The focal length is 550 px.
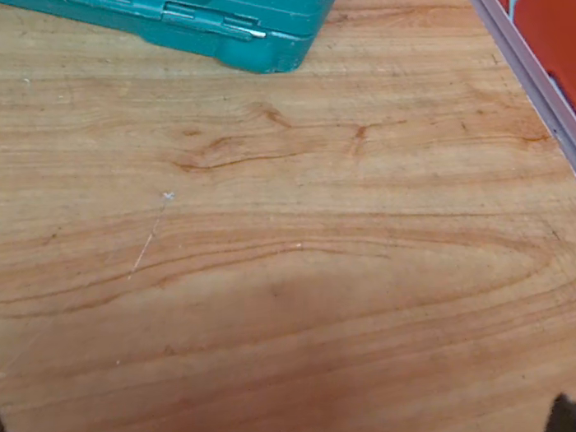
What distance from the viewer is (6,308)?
0.558ft

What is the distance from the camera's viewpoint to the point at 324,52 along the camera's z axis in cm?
26.1

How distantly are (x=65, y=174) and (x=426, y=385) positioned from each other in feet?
0.461

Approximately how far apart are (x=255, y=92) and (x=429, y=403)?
0.130 meters

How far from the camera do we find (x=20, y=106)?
0.205 meters

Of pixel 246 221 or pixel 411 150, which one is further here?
pixel 411 150

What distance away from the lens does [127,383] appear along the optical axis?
0.556ft

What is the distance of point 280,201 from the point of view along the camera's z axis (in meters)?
0.213

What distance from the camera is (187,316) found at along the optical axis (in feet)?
0.600

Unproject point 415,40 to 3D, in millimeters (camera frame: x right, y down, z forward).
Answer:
(67, -88, 284)

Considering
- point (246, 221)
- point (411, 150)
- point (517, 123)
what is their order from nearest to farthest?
point (246, 221), point (411, 150), point (517, 123)

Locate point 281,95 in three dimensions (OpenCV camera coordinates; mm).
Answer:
(-3, -51, 240)

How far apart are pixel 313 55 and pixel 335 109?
3.2cm

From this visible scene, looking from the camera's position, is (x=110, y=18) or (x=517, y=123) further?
(x=517, y=123)

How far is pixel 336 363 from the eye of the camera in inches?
7.42

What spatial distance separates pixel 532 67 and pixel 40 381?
33.3 cm

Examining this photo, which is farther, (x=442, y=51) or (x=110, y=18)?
(x=442, y=51)

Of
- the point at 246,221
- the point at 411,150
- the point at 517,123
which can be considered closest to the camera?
the point at 246,221

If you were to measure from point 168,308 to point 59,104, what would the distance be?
88 mm

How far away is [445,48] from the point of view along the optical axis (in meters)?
0.286

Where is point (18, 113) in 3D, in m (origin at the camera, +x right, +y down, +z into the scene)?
(-0.101, -0.037, 0.203)

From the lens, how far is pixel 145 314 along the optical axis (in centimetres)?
18.0
